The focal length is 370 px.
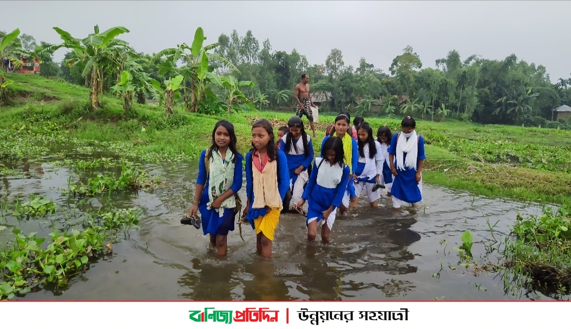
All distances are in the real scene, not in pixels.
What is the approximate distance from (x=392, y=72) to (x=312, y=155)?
4247 centimetres

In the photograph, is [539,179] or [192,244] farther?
[539,179]

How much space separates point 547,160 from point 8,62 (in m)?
30.0

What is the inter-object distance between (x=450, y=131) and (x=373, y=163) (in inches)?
679

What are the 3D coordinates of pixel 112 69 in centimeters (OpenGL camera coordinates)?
(-717, 393, -1520)

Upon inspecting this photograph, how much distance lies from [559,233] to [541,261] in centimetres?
107

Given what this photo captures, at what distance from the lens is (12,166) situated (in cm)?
832

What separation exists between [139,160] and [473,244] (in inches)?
320

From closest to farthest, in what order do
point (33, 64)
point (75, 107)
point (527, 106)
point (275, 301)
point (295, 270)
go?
point (275, 301) < point (295, 270) < point (75, 107) < point (33, 64) < point (527, 106)

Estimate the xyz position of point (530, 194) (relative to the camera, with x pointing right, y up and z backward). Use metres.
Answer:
(4.81, -0.60, -7.17)

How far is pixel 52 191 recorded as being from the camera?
651 centimetres

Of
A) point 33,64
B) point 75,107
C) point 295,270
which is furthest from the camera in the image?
point 33,64

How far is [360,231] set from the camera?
5.38 meters

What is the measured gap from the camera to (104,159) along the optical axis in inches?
352

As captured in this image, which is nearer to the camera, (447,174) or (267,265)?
(267,265)

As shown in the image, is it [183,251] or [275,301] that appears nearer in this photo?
[275,301]

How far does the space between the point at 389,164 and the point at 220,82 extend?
10.2 m

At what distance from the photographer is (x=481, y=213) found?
20.4 ft

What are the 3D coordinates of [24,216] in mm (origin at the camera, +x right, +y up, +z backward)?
(-3714, -739, -5221)

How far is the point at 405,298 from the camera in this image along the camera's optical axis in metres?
3.48

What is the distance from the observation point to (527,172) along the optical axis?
8.27 metres

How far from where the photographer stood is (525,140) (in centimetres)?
1849

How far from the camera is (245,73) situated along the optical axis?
42786 mm
